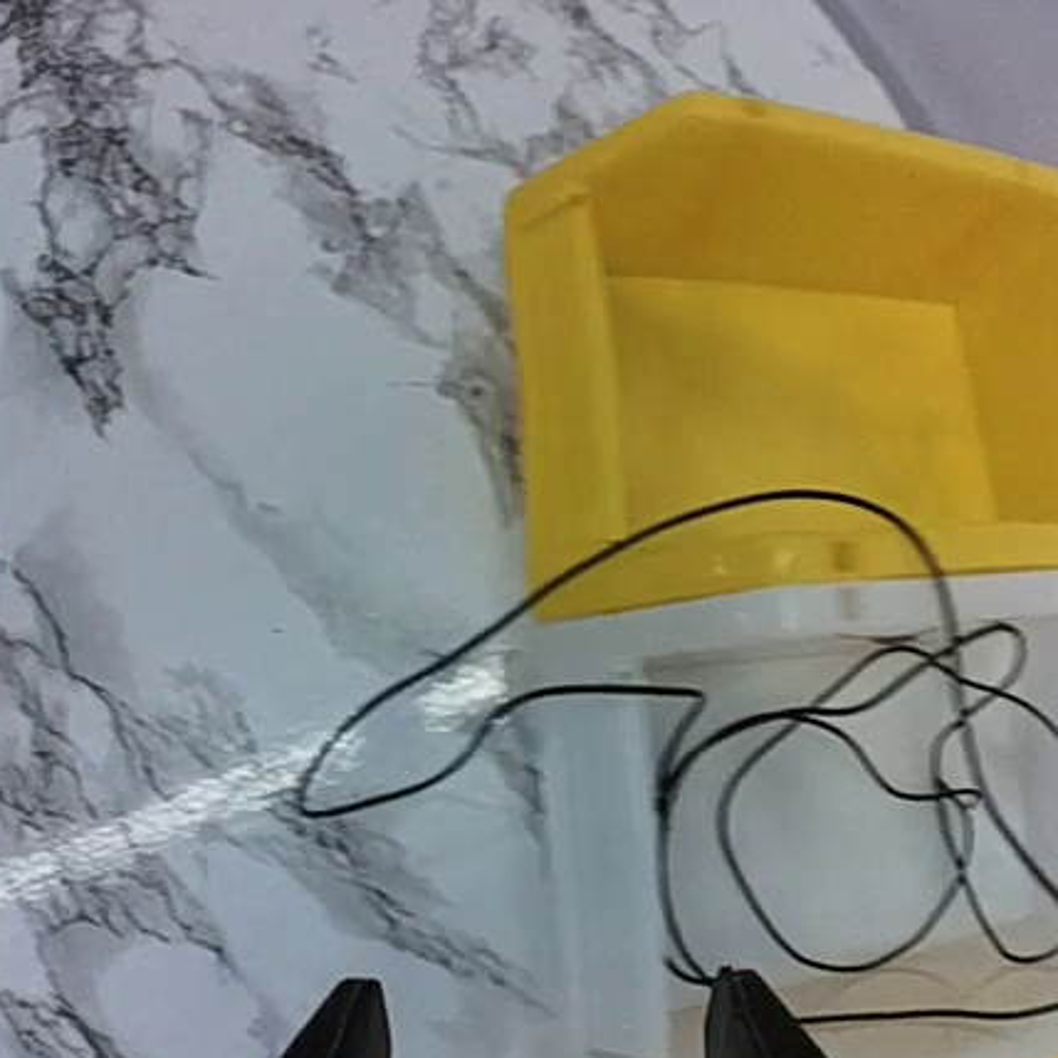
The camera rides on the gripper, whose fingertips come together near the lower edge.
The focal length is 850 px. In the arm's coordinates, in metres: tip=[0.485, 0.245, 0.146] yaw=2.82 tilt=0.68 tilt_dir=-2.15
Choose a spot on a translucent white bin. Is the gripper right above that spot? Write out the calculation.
Translucent white bin: at (846, 866)
Spot straight below the gripper: (449, 878)
Offset right in the image ~ 0.116 m
Offset up in the image ~ -0.003 m
Image right, in the arm's axes = (cos(yaw), sin(yaw)) = (cos(2.82), sin(2.82)) = (-0.949, 0.316)
Image up, in the arm's axes = (-sin(yaw), cos(yaw)) = (-0.316, -0.949)
Move = offset right * image right + offset up * image up = 0.116 * (-0.949, 0.316) + (-0.003) * (-0.316, -0.949) = (-0.109, 0.040) m
Goal = tip + move = (0.485, 0.245) + (-0.109, 0.040) = (0.376, 0.285) m
Distance to move = sqrt((-0.109)**2 + 0.040**2) = 0.116 m
Lined up (within 0.02 m)? 0.116 >= 0.02, so no
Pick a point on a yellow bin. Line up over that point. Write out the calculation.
Yellow bin: at (770, 295)
Spot straight below the gripper: (449, 878)
Offset right in the image ~ 0.099 m
Offset up in the image ~ 0.176 m
Image right, in the arm's axes = (cos(yaw), sin(yaw)) = (cos(2.82), sin(2.82)) = (-0.949, 0.316)
Image up, in the arm's axes = (-sin(yaw), cos(yaw)) = (-0.316, -0.949)
Move = offset right * image right + offset up * image up = 0.099 * (-0.949, 0.316) + 0.176 * (-0.316, -0.949) = (-0.150, -0.136) m
Goal = tip + move = (0.485, 0.245) + (-0.150, -0.136) = (0.335, 0.109) m
Distance to move = sqrt((-0.150)**2 + (-0.136)**2) = 0.202 m
Lined up before moving (within 0.02 m)? 0.202 >= 0.02, so no
